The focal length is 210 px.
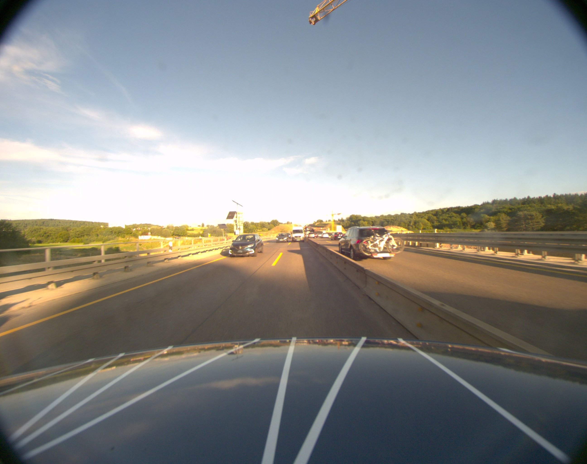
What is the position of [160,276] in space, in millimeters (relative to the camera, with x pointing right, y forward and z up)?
(-5773, 8884, -1796)

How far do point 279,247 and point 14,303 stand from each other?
18.3m

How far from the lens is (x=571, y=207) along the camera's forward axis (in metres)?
68.5

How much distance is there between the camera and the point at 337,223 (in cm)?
5322

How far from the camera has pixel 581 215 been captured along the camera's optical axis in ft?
204

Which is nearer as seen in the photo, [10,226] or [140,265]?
[140,265]

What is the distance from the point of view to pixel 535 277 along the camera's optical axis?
6.57m

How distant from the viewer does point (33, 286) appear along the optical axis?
211 inches

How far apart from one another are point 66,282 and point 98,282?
4.19 feet

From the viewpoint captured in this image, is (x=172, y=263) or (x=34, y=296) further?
(x=172, y=263)

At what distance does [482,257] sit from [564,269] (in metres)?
3.36

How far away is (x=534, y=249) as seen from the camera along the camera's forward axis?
8.58 m

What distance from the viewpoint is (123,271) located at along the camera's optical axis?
9336 mm

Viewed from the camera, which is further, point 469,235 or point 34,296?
point 469,235

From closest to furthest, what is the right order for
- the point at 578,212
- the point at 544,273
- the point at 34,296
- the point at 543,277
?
1. the point at 34,296
2. the point at 543,277
3. the point at 544,273
4. the point at 578,212

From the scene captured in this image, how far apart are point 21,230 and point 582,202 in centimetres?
13967

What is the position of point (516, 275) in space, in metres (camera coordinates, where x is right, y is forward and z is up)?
(7.45, 6.93, -1.38)

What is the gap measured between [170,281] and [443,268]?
35.1 ft

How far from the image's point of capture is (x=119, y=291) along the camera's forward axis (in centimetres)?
650

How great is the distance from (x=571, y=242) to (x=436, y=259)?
4275 millimetres

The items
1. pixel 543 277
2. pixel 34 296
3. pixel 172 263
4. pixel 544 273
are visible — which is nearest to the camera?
pixel 34 296

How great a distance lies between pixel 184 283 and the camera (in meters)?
7.37

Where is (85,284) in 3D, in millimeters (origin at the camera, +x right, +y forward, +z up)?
(-7181, 7085, -1734)
